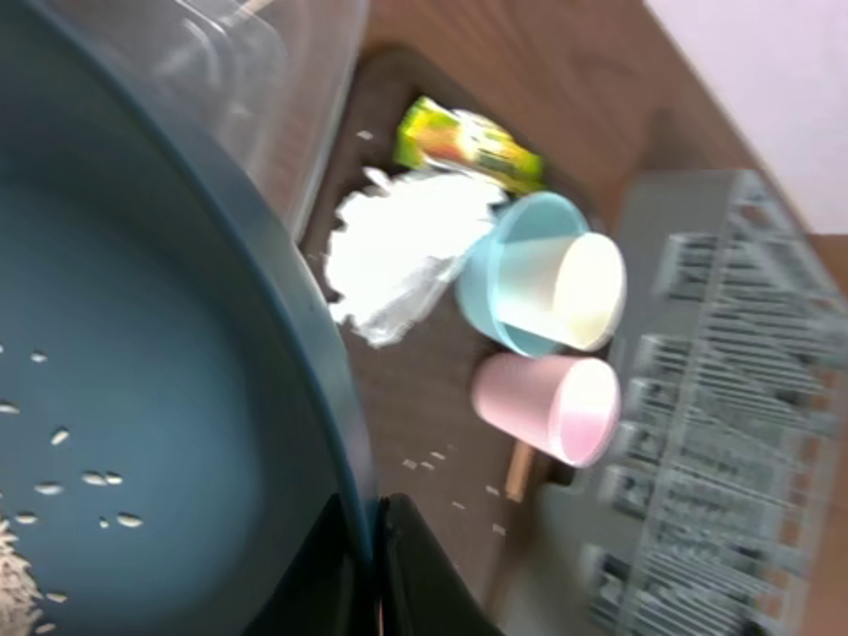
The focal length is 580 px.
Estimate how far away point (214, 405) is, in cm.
13.2
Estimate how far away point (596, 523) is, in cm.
48.9
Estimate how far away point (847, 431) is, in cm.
81.9
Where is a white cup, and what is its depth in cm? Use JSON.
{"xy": [560, 285], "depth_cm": 36.5}
